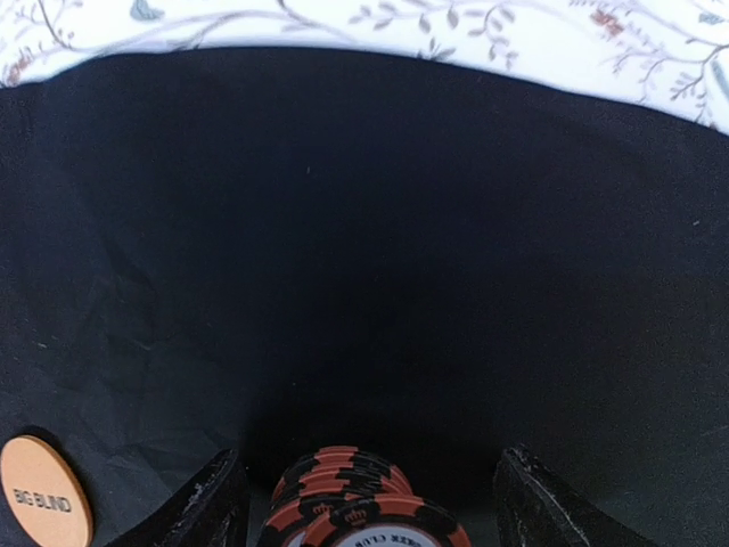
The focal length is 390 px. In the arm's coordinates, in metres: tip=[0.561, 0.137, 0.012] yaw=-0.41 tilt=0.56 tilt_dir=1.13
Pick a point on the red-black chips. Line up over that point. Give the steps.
Red-black chips: pixel (353, 519)
Spot straight below the gripper: (371, 469)
Gap right in the image: about -0.004 m
Gap up in the image: about 0.000 m
Image right, in the arm's axes = (cos(yaw), sin(yaw)) = (cos(-0.41), sin(-0.41)) = (0.917, -0.399)
Image up, in the arm's axes = (-sin(yaw), cos(yaw)) = (0.399, 0.917)
Move = gap right * image right + gap up * image up = -0.004 * (0.917, -0.399) + 0.000 * (0.399, 0.917) = (-0.004, 0.002) m
Goal = tip + move = (0.561, 0.137) + (-0.004, 0.002) = (0.557, 0.139) m
Length of the move = sqrt((-0.004)^2 + 0.002^2) = 0.004 m
Lined up before the move (within 0.02 m)? 0.004 < 0.02, so yes
